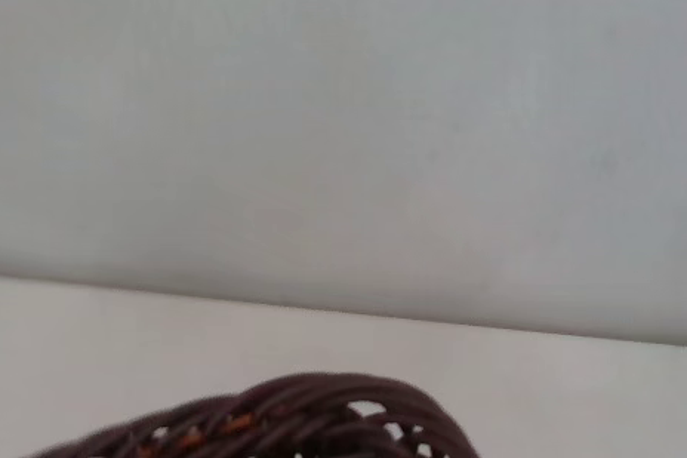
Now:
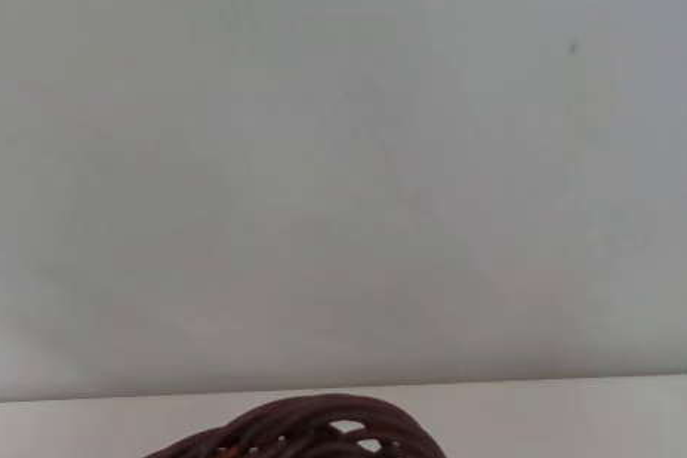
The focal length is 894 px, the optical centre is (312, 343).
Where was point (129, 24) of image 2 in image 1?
out of view
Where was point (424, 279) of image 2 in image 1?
[178, 206]
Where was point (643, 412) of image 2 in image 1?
[375, 362]
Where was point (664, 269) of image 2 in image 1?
[409, 226]
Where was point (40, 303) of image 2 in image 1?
out of view
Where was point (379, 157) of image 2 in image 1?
[126, 75]
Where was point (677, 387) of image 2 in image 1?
[410, 340]
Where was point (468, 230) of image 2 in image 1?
[222, 163]
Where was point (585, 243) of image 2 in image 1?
[337, 192]
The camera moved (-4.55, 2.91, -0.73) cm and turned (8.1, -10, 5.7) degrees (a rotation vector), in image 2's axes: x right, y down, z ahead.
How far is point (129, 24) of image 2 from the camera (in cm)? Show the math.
In image 1: out of view, so can't triangulate
Estimated depth ≈ 35.0 cm
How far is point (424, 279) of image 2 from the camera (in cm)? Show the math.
In image 1: (178, 206)
Lens distortion: small
With the camera's turn undone = (178, 206) rotated by (-8.1, 10, -5.7) degrees = (329, 340)
Disparity in x = 329 - 424 = -95 px
Pixels from centre = 329 - 312 = 17 px
Depth = (focal length * move right - pixels from centre * move ahead) / disparity = (894 * (-4.55) - 17 * (-0.73)) / (-95) = (-4067.7 - (-12.41)) / (-95) = -4055.29 / (-95) = 42.7 cm
